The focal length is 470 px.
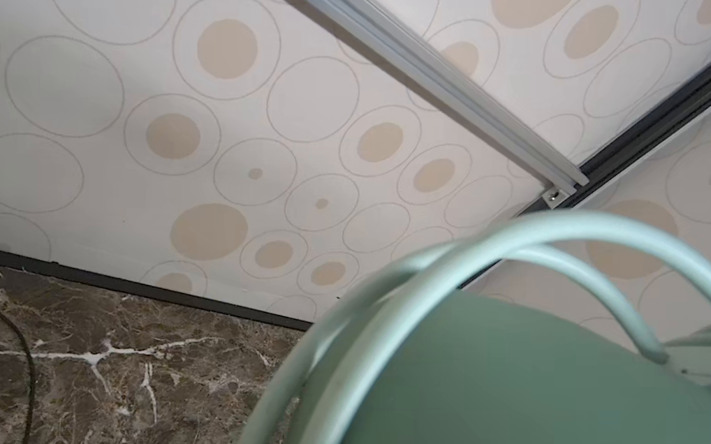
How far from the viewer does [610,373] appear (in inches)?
3.13

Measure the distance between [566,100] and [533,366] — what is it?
0.63m

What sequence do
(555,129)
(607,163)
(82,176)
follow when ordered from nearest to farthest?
(82,176) → (555,129) → (607,163)

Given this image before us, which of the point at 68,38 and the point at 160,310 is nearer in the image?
the point at 68,38

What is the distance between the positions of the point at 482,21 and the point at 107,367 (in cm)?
53.4

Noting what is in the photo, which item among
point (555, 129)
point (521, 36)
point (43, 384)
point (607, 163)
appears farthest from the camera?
point (607, 163)

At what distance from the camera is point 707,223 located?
0.66 metres

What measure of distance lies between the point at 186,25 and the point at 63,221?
0.896 feet

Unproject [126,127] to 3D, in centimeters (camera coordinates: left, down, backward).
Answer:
(23.9, -9.2, -46.2)

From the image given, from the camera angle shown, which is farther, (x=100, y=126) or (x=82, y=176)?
(x=82, y=176)

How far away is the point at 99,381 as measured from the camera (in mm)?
474

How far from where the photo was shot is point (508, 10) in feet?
1.70

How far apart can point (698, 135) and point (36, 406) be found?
2.786 feet

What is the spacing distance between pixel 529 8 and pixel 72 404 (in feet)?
1.99

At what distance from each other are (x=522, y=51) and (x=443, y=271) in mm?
540

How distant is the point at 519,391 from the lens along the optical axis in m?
0.08

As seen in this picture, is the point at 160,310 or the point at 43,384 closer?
the point at 43,384

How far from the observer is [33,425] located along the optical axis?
0.40m

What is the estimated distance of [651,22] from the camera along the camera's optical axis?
0.60 metres

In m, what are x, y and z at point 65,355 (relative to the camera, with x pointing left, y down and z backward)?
(0.317, 0.137, -0.463)

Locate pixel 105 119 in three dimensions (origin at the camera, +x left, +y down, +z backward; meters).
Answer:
(0.254, -0.098, -0.447)

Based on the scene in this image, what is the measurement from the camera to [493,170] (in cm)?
69.9

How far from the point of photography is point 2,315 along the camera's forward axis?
0.44 m
